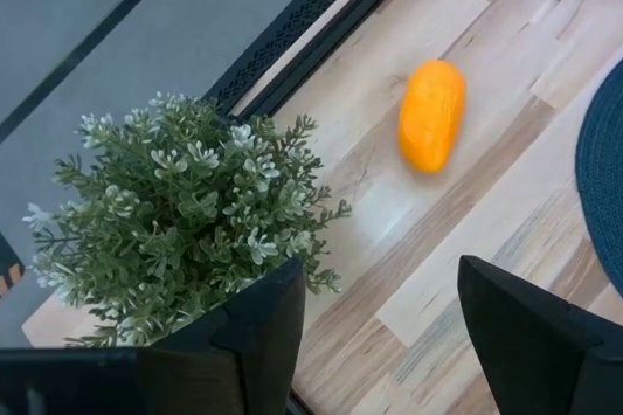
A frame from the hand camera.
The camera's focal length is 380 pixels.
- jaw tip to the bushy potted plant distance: 12.7 centimeters.
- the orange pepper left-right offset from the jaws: Right: 6.7 centimeters.
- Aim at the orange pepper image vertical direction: Up.
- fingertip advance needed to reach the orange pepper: 25.7 centimeters.
